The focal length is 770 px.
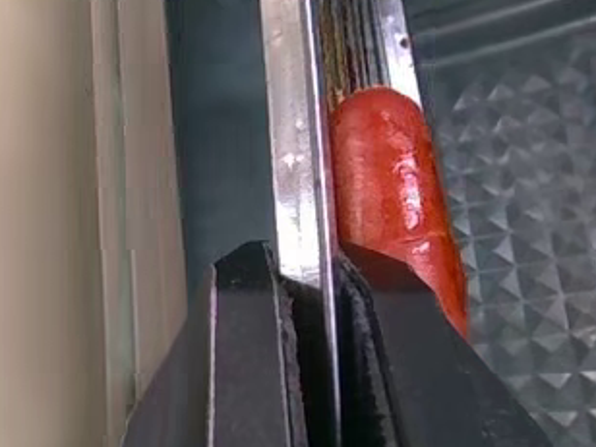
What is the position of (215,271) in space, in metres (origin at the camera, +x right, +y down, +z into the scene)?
(-0.009, 0.005, 0.083)

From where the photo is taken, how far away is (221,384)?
0.066m

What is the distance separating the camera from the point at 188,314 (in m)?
0.075

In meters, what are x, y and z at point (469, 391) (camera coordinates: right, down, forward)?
(0.015, 0.015, 0.069)

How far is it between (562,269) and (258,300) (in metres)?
0.298

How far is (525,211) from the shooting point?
36.2 cm

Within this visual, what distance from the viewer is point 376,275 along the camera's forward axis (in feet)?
0.270

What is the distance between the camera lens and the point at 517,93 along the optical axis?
37.2cm

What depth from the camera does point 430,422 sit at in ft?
0.213

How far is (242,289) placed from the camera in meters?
0.079

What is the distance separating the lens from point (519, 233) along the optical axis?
1.183 feet

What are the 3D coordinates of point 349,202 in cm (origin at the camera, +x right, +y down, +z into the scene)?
(0.7, -0.3, 11.0)

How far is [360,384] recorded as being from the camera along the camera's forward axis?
0.234 ft
